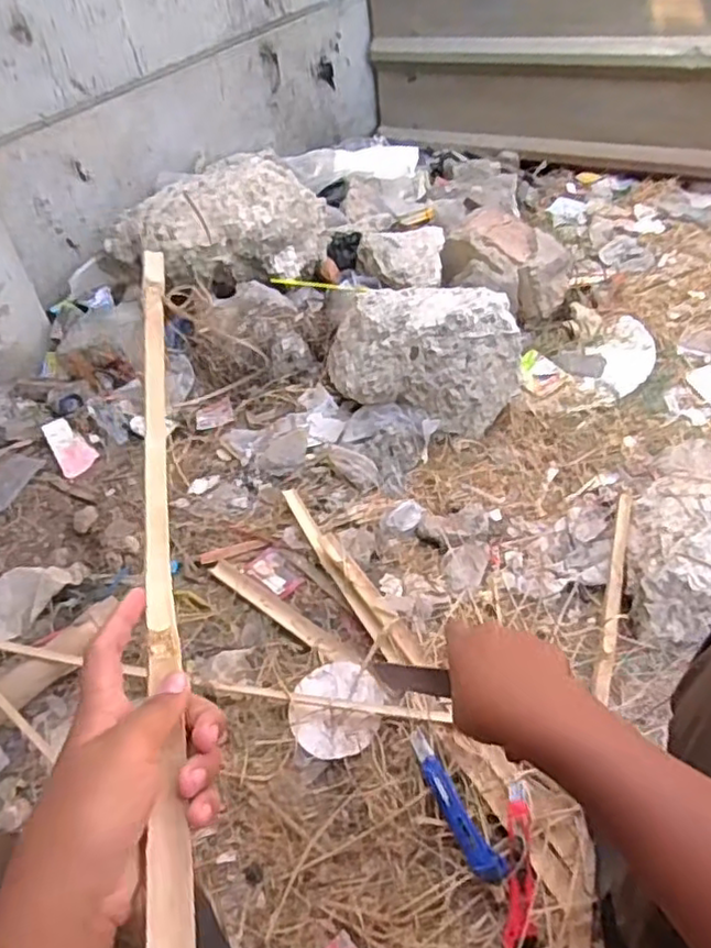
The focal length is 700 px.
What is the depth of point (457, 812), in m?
0.800
